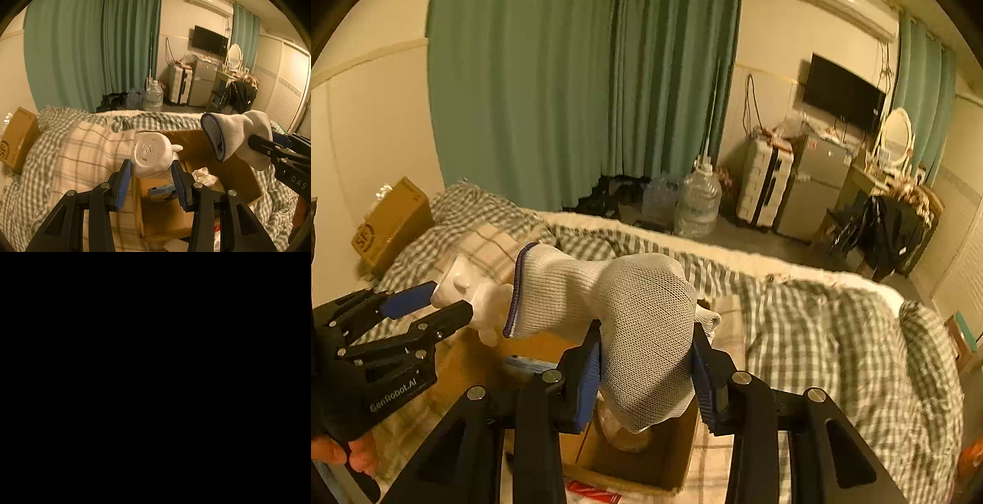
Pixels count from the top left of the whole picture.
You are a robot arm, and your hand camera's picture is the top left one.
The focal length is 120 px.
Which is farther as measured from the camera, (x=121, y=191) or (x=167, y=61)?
(x=167, y=61)

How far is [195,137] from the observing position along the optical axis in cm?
25.1

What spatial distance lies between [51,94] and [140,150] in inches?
35.64

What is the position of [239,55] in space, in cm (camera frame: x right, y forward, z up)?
(177.4, 150.3, 155.8)

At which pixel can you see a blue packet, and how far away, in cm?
[161, 192], 19.4 cm

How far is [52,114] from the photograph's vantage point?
381 millimetres

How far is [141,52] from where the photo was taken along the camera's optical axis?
1.708m

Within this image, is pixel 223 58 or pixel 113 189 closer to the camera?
pixel 113 189

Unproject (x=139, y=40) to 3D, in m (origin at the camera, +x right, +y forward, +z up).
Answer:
(-0.194, 1.548, 1.541)

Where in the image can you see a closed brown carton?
[16, 139]

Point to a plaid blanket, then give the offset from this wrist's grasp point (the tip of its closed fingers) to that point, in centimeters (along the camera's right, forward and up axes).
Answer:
(87, 151), offset (-15.0, 12.4, -1.0)

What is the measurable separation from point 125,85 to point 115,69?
0.365m

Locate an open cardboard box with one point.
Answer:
[165, 219]

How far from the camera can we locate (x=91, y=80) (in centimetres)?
131.6

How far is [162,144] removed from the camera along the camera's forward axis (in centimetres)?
11.3

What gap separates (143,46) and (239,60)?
75.62 inches

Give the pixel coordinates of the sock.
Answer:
(233, 139)

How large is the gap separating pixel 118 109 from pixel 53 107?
128.8cm

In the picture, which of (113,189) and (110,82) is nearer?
(113,189)

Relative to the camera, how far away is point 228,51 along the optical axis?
58.88 inches

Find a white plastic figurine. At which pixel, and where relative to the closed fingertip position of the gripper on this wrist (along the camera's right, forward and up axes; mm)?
(151, 161), offset (0, -20, 8)

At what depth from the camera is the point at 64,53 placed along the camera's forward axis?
0.613m

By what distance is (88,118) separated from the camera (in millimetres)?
391
